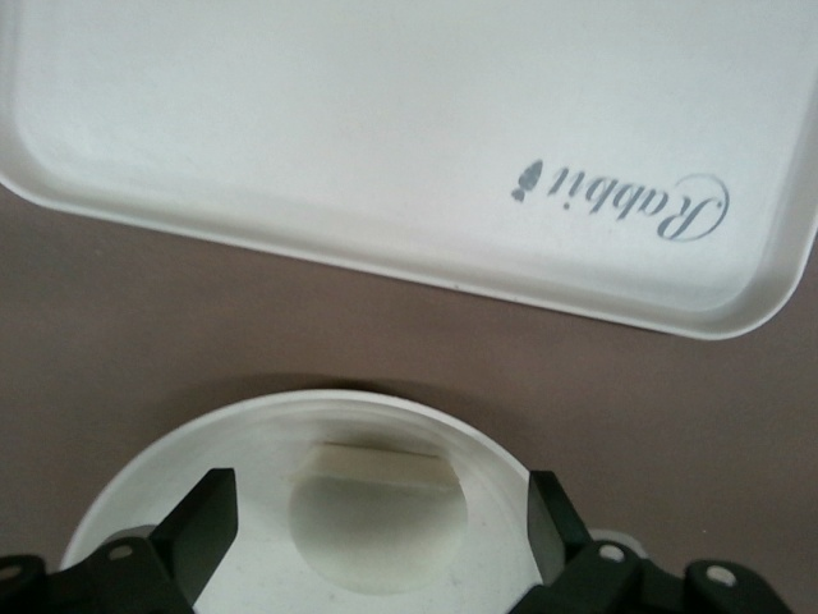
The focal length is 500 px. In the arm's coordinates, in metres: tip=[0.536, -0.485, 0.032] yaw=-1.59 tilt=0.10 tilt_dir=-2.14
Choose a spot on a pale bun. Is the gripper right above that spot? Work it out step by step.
Pale bun: pixel (377, 544)
Where the gripper would land: (381, 484)
Gap right in the picture ≈ -0.003 m
Gap up in the picture ≈ -0.023 m
Picture right, in the arm's axes = (cos(yaw), sin(yaw)) = (cos(-1.59), sin(-1.59)) = (-0.019, -1.000)
Picture up, in the arm's axes = (-sin(yaw), cos(yaw)) = (1.000, -0.019)
Move = gap right * picture right + gap up * picture up = -0.003 * (-0.019, -1.000) + (-0.023) * (1.000, -0.019) = (-0.023, 0.003) m
Goal = tip + move = (0.536, -0.485) + (-0.023, 0.003) = (0.513, -0.482) m
Length of the move = sqrt((-0.023)^2 + 0.003^2) = 0.023 m
Lined up (within 0.02 m)? 0.023 >= 0.02, so no
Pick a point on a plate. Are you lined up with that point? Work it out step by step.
Plate: pixel (142, 491)
Where the gripper would land: (381, 484)
Gap right in the picture ≈ -0.087 m
Gap up in the picture ≈ -0.003 m
Picture right, in the arm's axes = (cos(yaw), sin(yaw)) = (cos(-1.59), sin(-1.59)) = (-0.019, -1.000)
Picture up, in the arm's axes = (-sin(yaw), cos(yaw)) = (1.000, -0.019)
Move = gap right * picture right + gap up * picture up = -0.087 * (-0.019, -1.000) + (-0.003) * (1.000, -0.019) = (-0.001, 0.087) m
Goal = tip + move = (0.536, -0.485) + (-0.001, 0.087) = (0.535, -0.398) m
Length of the move = sqrt((-0.001)^2 + 0.087^2) = 0.087 m
Lined up (within 0.02 m)? 0.087 >= 0.02, so no
